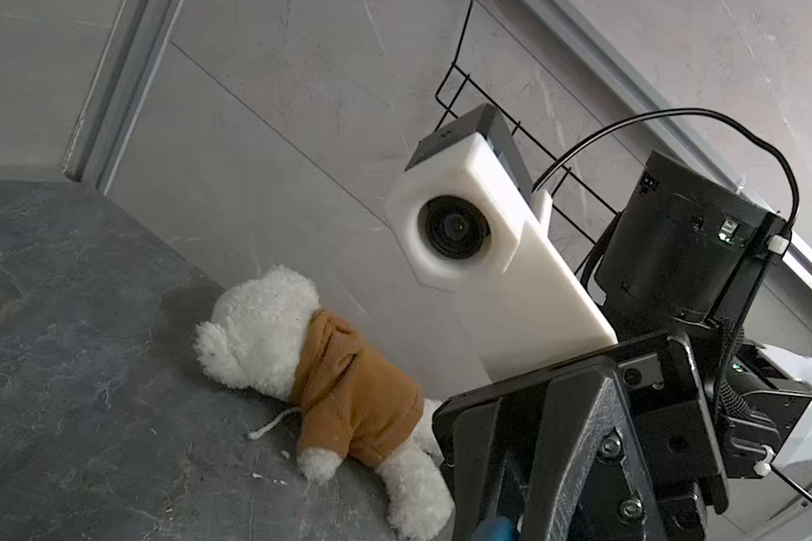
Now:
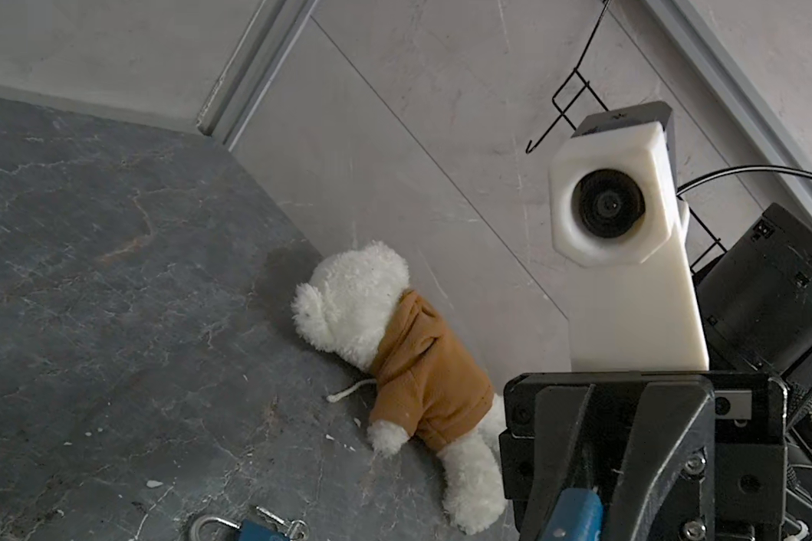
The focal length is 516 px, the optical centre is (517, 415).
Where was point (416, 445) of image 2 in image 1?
[352, 465]
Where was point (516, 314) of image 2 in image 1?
[436, 316]
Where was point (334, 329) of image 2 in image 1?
[245, 364]
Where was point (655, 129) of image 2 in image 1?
[473, 143]
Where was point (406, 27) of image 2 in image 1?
[273, 41]
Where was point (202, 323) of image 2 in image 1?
[97, 383]
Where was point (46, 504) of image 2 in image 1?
out of view
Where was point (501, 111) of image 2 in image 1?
[387, 115]
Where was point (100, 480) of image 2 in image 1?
out of view
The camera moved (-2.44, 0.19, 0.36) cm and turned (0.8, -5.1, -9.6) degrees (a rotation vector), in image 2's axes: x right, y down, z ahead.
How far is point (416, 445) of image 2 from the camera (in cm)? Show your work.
In image 1: (352, 465)
Lens distortion: small
Without the rotation = (352, 465) rotated by (-0.8, 5.1, 9.6) degrees = (395, 447)
Shift in x = 395 - 416 = -21 px
Pixels from centre = 395 - 517 = -122 px
Depth = (focal length * move right - pixels from centre * move ahead) / shift = (516 * (-2.44) - (-122) * 0.36) / (-21) = (-1259.04 - (-43.92)) / (-21) = -1215.12 / (-21) = 57.9 cm
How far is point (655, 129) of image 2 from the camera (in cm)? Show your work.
In image 1: (473, 143)
Lens distortion: small, but non-square pixels can throw off triangulation
Estimated depth ≈ 14.4 cm
